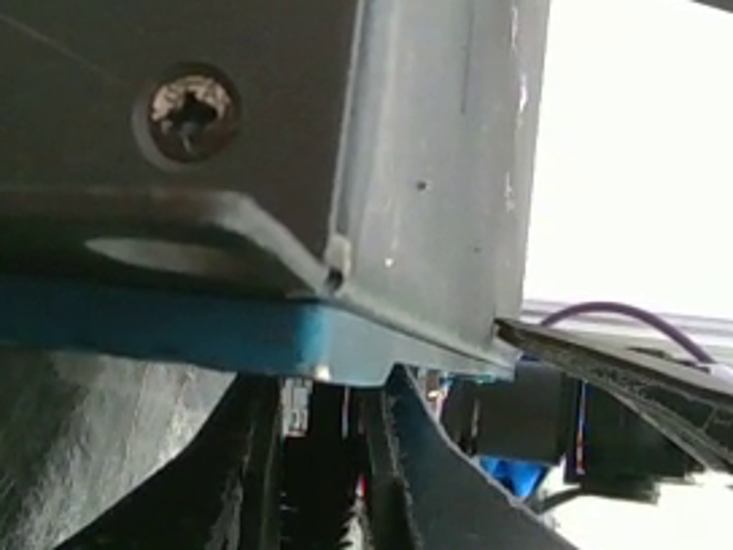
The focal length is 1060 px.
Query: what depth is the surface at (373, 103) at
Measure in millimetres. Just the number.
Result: 65
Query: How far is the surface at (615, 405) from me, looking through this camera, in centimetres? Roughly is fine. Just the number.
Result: 62
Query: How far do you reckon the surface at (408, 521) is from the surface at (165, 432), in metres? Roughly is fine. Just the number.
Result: 0.08
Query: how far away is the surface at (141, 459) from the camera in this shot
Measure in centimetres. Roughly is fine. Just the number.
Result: 16
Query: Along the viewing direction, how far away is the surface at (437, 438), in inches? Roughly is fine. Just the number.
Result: 4
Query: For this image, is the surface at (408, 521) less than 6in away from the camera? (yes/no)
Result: Yes
